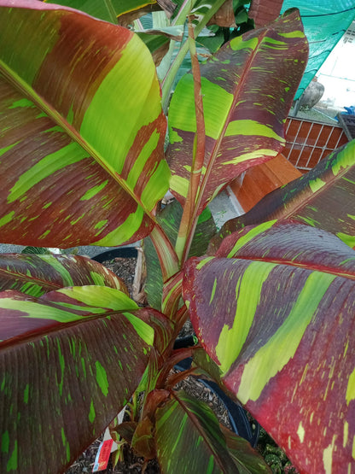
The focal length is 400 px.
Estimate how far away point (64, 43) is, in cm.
42.1
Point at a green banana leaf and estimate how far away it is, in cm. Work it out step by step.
Pixel: (237, 107)
Endpoints: (177, 197), (297, 11)
Span in pixels = √((297 − 177)² + (197 − 11)²) = 221 px
Physical span ≈ 38.0 cm
Depth = focal length × physical span ÷ span in pixels = 400 × 38.0 ÷ 221 = 68.8 cm
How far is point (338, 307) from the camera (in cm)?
38.9
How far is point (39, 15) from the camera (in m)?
0.398
